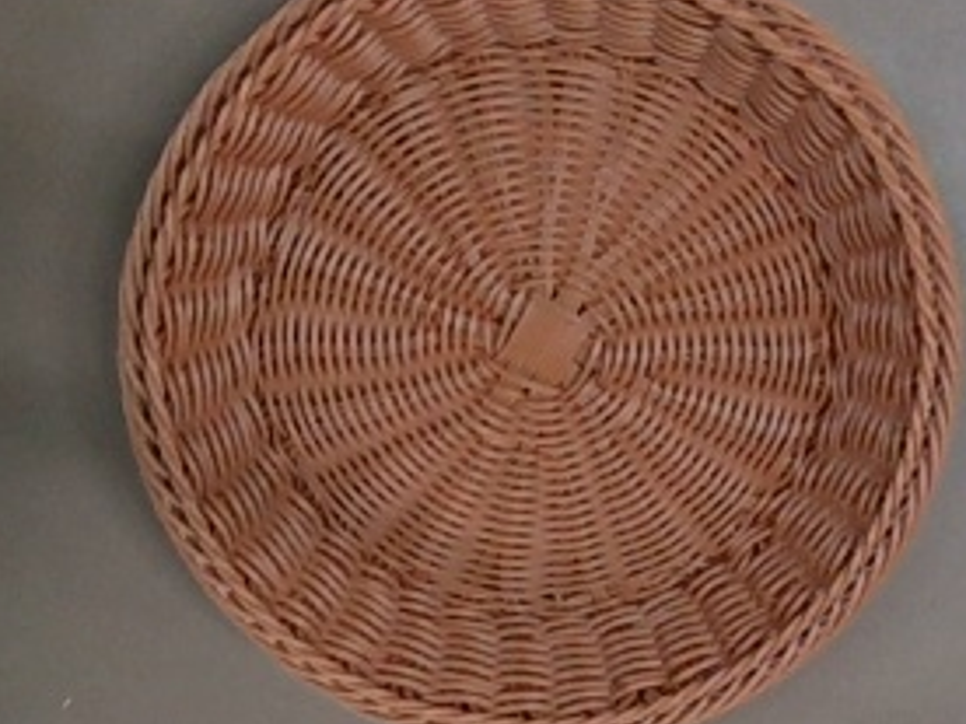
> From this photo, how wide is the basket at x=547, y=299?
roughly 29.4 cm
